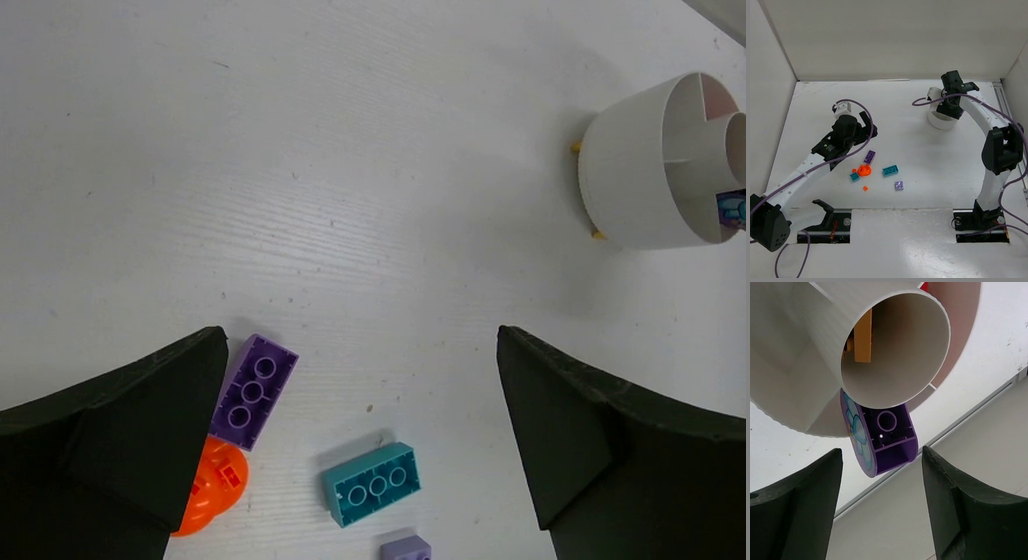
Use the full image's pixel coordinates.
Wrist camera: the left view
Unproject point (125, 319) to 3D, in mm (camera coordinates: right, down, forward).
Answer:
(-144, 19, 260)

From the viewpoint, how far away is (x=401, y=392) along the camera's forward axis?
34.5 centimetres

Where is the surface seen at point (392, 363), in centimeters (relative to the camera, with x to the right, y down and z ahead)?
(1.2, 5.7, 34.2)

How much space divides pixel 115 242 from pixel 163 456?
19.2cm

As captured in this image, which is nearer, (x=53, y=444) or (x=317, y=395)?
(x=53, y=444)

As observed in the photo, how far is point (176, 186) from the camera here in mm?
275

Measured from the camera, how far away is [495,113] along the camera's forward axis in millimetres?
398

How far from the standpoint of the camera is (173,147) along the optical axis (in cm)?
27.5

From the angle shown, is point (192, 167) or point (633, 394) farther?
point (192, 167)

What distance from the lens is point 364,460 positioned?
1.044 ft

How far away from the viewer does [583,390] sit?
9.0 cm

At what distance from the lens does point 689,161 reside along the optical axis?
1.214ft

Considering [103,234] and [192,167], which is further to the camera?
[192,167]

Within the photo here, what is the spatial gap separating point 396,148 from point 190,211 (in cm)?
16.0

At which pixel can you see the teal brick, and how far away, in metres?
[373, 482], 0.317 metres

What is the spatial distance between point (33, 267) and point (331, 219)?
0.176 metres

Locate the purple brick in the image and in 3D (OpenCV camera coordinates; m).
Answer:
(254, 391), at (-0.074, 0.064, 0.277)

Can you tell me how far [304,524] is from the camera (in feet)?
1.005

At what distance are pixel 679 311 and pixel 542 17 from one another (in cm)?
35.5

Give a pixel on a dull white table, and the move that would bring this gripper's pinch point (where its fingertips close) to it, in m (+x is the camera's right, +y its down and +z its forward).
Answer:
(350, 175), offset (-0.013, -0.096, 0.181)
